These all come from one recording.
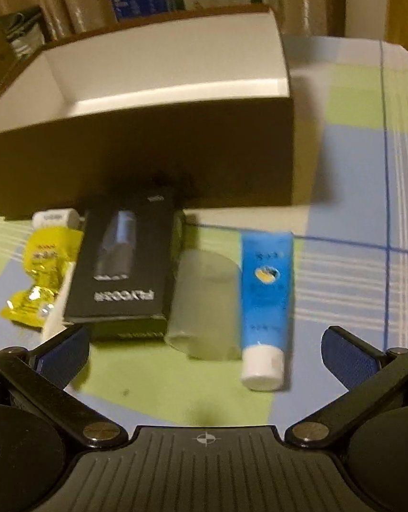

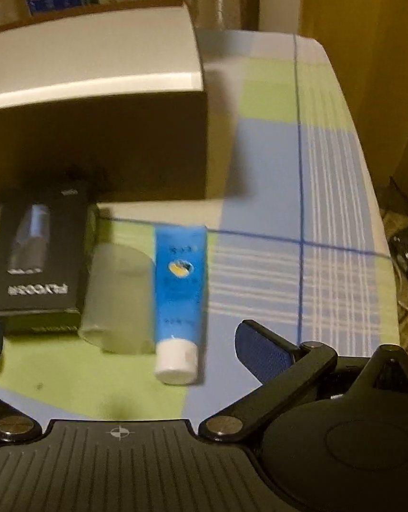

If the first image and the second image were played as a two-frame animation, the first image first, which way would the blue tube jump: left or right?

left

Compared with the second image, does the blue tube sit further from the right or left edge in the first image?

left

